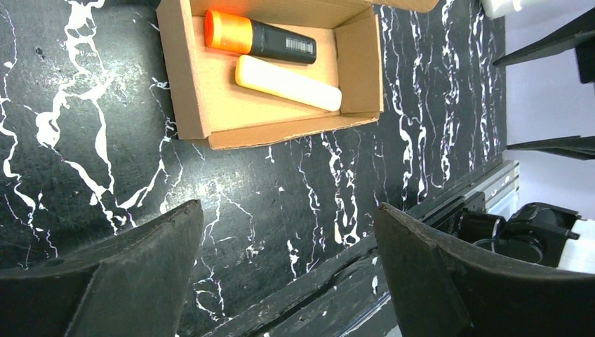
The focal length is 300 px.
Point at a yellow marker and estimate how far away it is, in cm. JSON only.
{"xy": [261, 76], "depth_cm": 24.4}
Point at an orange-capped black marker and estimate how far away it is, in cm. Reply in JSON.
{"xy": [236, 34], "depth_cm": 22.9}
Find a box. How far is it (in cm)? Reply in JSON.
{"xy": [230, 115], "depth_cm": 24.8}
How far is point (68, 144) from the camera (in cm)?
18.6
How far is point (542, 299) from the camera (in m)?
0.050
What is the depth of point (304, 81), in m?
0.276
